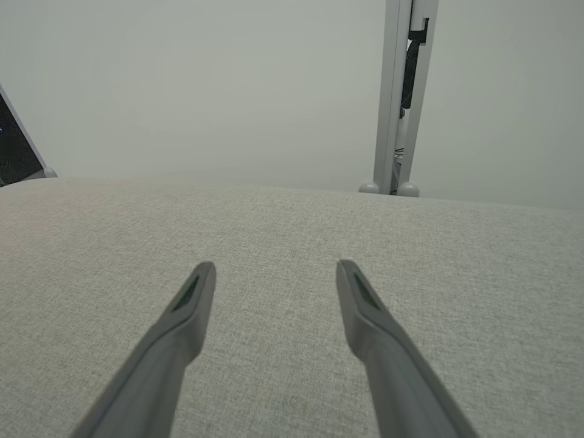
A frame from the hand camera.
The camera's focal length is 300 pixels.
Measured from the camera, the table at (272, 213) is 295 mm away.
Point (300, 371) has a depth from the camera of 149 mm.
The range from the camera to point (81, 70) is 666 mm.
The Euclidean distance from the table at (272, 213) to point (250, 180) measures 412 mm.
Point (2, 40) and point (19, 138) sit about 1109 mm from each other.
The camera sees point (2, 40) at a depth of 678 mm.
